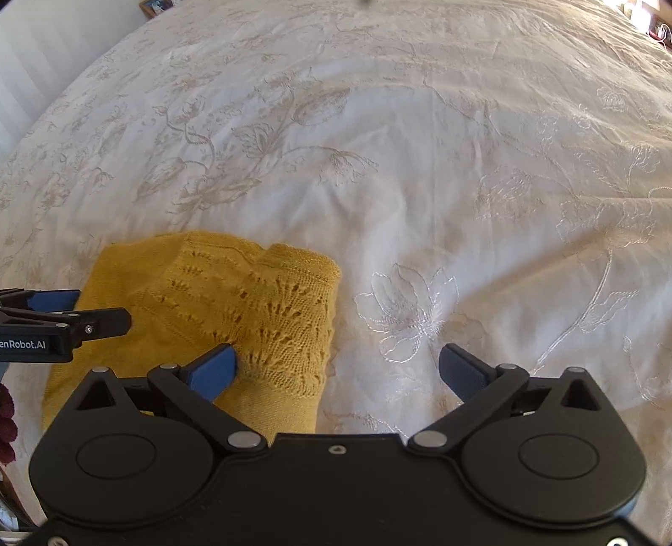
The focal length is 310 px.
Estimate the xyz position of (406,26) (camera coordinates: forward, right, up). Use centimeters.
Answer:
(34.9, 10.3, 36.2)

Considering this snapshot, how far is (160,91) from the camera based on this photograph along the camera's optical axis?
0.37 meters

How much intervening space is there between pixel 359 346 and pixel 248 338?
0.194 ft

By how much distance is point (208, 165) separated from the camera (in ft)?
0.87

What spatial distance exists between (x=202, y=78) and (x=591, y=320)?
0.51 m

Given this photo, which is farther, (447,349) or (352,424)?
(352,424)

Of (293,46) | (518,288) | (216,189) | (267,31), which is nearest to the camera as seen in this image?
(518,288)

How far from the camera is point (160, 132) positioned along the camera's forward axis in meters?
0.31

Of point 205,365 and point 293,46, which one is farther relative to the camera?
point 293,46

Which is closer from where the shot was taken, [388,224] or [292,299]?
[292,299]

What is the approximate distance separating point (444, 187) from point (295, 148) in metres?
0.13

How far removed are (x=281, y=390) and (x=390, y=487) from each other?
10.0cm

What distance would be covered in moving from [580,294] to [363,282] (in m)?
0.14

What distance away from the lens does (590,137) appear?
202mm

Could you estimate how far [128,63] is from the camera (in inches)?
21.02

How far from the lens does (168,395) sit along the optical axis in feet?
0.23

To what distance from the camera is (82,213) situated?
27.9 cm

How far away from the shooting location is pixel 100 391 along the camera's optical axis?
0.07 metres

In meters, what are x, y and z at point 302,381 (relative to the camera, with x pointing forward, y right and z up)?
(0.140, -0.016, -0.050)

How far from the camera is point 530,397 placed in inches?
2.91

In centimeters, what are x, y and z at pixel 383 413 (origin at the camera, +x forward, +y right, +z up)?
(14.9, 2.4, -7.2)

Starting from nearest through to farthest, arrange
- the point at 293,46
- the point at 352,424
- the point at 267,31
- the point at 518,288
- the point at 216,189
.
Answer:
the point at 352,424 → the point at 518,288 → the point at 216,189 → the point at 293,46 → the point at 267,31

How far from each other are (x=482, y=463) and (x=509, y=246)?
6.67 inches
